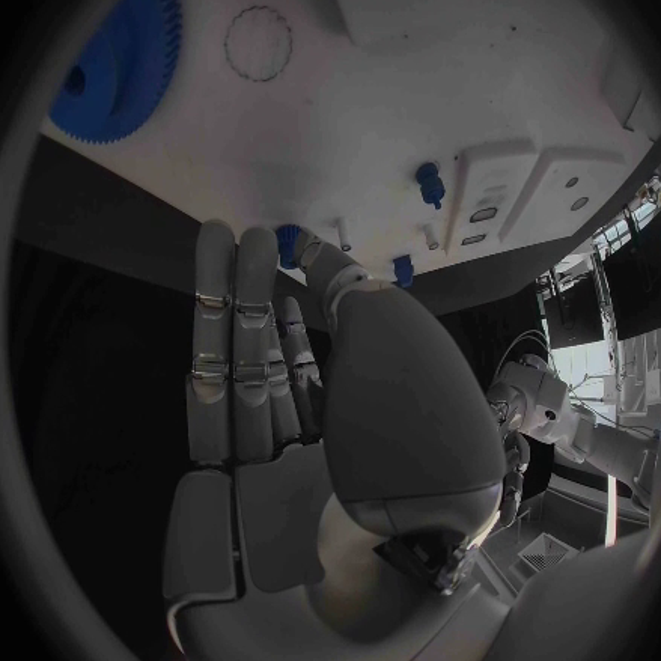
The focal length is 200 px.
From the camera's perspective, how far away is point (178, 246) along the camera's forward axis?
12.6 cm

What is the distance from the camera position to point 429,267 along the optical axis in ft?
0.748

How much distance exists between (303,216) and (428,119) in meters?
0.087

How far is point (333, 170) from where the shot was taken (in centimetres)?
9.5

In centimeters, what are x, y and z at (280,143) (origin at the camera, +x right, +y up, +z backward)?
(-2.3, 6.8, -7.6)

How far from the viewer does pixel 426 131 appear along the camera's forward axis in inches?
2.88

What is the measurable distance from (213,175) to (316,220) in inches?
2.80

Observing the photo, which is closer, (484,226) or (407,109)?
(407,109)

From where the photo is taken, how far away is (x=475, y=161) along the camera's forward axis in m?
0.079

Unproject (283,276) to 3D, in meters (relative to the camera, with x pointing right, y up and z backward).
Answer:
(-0.051, 0.047, -0.214)

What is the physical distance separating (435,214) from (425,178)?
0.049 meters

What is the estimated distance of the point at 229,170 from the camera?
0.268ft

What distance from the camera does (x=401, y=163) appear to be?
9.2cm

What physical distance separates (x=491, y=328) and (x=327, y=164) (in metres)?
1.363

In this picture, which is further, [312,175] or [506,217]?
[506,217]

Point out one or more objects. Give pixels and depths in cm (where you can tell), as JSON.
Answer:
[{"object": "blue gear", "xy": [118, 62]}, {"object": "board", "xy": [359, 98], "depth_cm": 6.0}]

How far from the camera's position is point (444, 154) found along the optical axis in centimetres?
8.4

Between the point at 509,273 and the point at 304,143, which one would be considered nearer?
the point at 304,143
